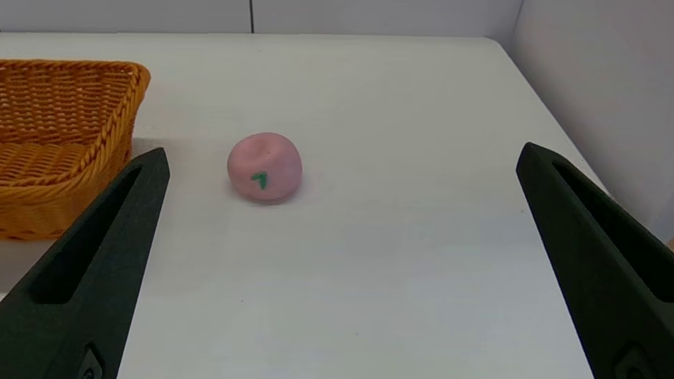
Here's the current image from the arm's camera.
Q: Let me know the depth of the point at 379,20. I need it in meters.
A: About 0.641 metres.
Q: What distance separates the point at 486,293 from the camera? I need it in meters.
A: About 0.308 metres.
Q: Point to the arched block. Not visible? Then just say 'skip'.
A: skip
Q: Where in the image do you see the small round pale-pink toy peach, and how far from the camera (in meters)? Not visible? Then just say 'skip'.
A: 264,167, 0.348 metres
